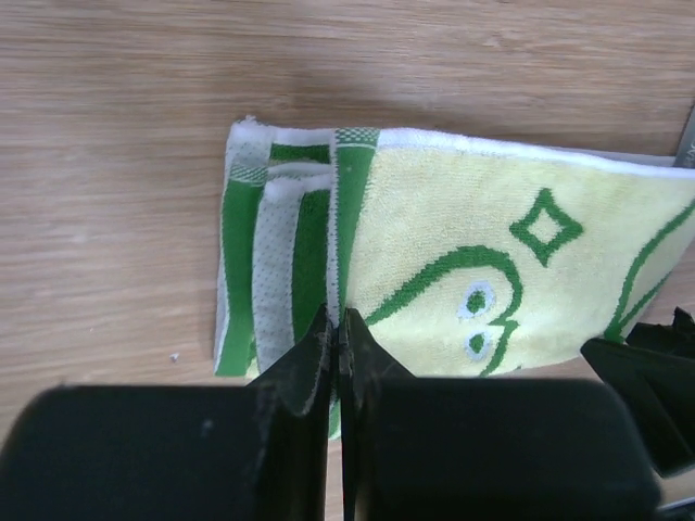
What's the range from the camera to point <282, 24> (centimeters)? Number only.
15.0
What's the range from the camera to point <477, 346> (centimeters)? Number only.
22.6
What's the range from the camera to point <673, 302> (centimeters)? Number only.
29.2
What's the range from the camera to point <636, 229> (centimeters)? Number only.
22.2
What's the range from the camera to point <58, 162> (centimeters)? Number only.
15.3
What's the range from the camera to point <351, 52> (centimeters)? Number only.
16.1
